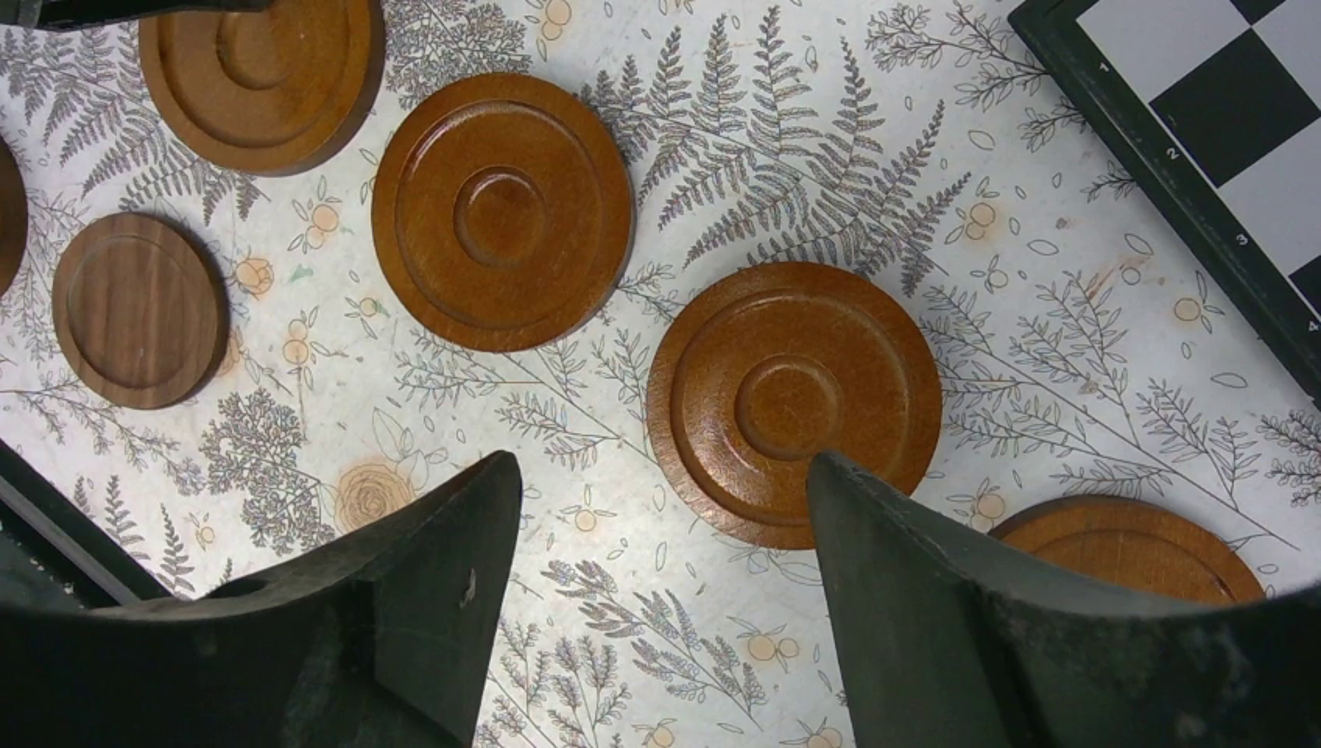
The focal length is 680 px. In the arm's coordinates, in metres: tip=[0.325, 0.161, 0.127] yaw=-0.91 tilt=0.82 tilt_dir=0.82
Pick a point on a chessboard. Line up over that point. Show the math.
Chessboard: pixel (1186, 74)
Where the gripper would land: (719, 408)
Gap right in the image ≈ 0.152 m
Gap up in the image ≈ 0.111 m
Image right, in the arm's axes = (cos(yaw), sin(yaw)) = (cos(-0.91), sin(-0.91)) = (0.614, -0.790)
Image up, in the arm's axes = (-sin(yaw), cos(yaw)) = (0.790, 0.614)
Move = gap right · image right + gap up · image up = 0.152 · (0.614, -0.790) + 0.111 · (0.790, 0.614) = (0.181, -0.052) m
New position = tip + move = (0.325, 0.161) + (0.181, -0.052) = (0.506, 0.109) m
Length of the move = √(0.181² + (-0.052)²) = 0.188 m
Lined up before moving (within 0.02 m)? 0.188 ≥ 0.02, so no
